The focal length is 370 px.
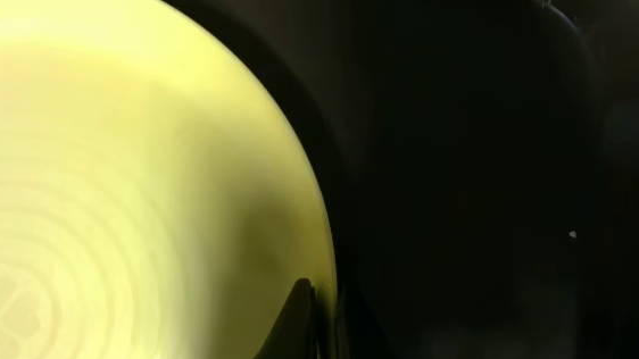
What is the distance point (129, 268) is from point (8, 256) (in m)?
0.034

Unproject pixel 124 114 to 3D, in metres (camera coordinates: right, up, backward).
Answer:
(-0.057, 0.019, -0.108)

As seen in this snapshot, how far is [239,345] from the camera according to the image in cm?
10.3

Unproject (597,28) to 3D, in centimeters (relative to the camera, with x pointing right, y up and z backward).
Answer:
(8.7, 4.7, -11.4)

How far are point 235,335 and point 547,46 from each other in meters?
0.131

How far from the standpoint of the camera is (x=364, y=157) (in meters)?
0.112

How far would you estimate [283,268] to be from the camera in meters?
0.105

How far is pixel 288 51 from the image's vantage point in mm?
113

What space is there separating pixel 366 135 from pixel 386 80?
0.062ft

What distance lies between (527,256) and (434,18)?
7.9cm

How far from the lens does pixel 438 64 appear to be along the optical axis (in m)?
0.116

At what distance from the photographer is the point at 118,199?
0.105m

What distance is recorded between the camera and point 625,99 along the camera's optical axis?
0.374 feet

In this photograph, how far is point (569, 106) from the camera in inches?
4.60

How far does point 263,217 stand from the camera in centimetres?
10.7

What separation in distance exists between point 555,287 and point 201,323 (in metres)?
0.105

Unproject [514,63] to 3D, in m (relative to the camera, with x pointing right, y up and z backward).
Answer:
(0.062, 0.037, -0.117)

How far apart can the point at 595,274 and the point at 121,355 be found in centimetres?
14.0
